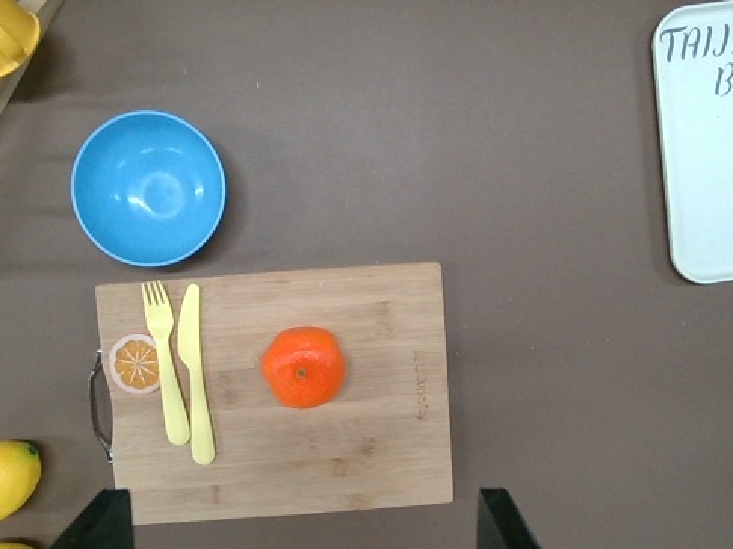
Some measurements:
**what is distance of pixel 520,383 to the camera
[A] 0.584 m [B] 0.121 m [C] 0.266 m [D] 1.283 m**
A

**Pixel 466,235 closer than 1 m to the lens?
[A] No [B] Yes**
B

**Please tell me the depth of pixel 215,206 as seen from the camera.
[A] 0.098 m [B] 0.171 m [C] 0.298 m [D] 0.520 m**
D

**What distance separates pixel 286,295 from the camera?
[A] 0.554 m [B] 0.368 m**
A

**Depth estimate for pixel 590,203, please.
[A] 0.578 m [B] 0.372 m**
A

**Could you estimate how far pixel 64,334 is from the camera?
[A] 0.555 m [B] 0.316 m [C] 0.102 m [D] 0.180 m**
A

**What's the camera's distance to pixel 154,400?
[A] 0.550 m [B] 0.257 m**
A

